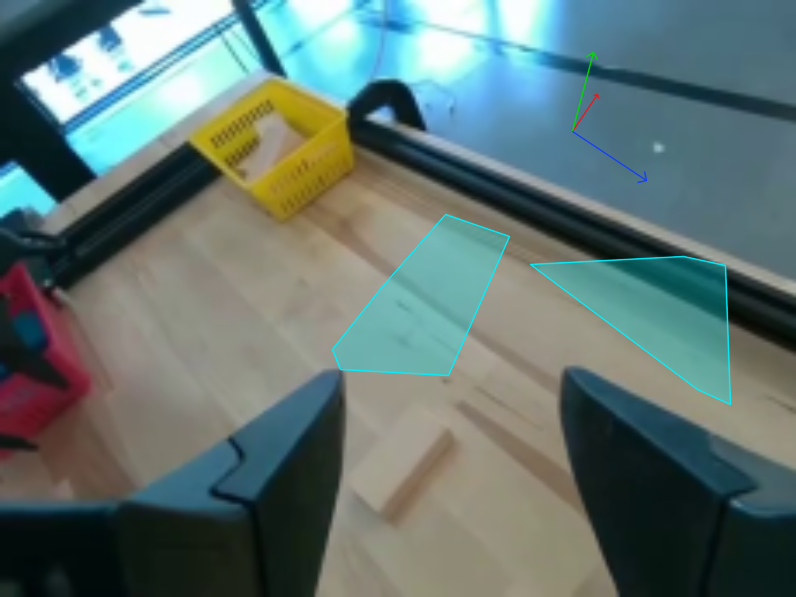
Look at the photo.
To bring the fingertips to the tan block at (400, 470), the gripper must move 14 mm to the left, 136 mm down and 149 mm forward.
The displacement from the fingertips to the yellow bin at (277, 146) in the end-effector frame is 127 mm to the left, 15 mm up and 400 mm forward.
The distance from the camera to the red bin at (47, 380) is 395 mm.
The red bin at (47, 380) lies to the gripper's left.
